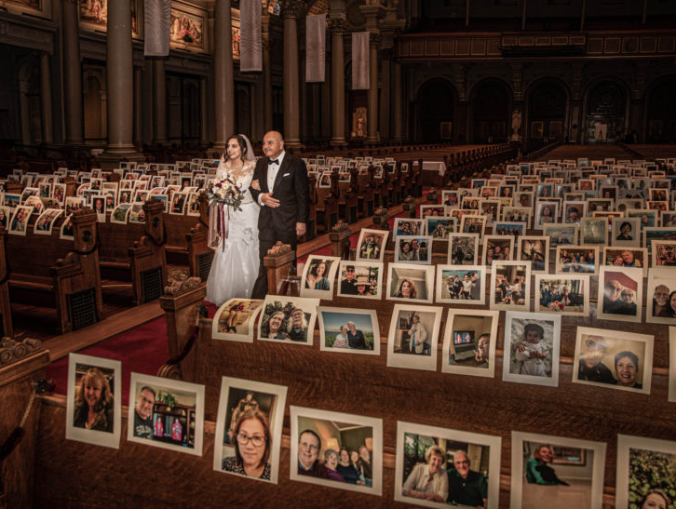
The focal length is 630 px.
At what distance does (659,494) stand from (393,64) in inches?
1384

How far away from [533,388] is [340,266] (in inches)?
59.7

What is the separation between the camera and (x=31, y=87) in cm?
2207

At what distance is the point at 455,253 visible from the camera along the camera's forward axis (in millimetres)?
5145

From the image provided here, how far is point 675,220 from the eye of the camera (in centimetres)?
637

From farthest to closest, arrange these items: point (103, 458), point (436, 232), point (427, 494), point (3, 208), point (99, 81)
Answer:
point (99, 81)
point (3, 208)
point (436, 232)
point (103, 458)
point (427, 494)

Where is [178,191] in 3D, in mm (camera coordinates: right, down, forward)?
(-2256, -894, 8954)

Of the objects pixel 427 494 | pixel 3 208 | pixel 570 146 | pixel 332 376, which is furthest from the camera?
pixel 570 146

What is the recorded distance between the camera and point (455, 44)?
32.4m

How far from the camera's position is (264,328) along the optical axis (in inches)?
125

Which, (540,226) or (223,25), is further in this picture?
(223,25)

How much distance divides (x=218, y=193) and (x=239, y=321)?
10.6 ft

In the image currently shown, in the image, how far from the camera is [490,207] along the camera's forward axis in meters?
7.24

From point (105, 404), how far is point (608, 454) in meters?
2.20

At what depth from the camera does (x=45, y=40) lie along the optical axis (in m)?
20.4

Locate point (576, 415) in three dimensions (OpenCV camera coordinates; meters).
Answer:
(1.12, 0.75, 2.96)

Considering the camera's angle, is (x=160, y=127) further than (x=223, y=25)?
Yes

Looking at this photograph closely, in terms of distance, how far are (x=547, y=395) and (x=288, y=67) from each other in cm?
2082

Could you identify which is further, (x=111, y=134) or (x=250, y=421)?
(x=111, y=134)

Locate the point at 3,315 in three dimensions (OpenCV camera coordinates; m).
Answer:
(-3.07, 0.56, 5.81)

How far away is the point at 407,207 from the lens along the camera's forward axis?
7.61m

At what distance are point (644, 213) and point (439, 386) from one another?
3826 mm

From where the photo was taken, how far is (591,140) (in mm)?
37224
